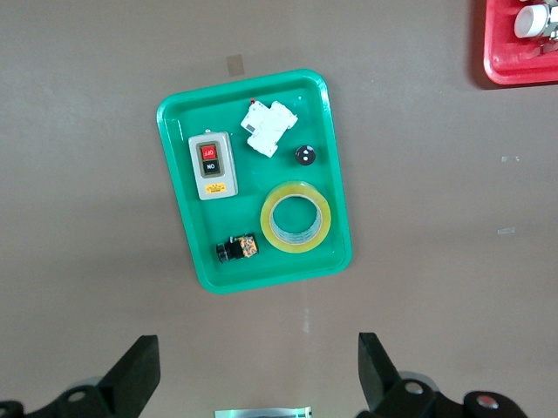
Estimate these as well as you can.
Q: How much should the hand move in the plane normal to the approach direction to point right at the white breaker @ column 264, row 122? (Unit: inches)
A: left by 0.6 inches; up by 6.6 inches
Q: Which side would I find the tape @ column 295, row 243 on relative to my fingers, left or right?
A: right
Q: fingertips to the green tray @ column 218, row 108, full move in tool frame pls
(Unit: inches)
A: left by 3.6 inches; up by 7.7 inches; forward by 15.4 inches
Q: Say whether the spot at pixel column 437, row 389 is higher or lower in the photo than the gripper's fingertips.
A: lower
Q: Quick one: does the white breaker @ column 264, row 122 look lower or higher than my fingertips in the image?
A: higher
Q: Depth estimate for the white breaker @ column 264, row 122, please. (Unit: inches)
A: ~20.0 inches
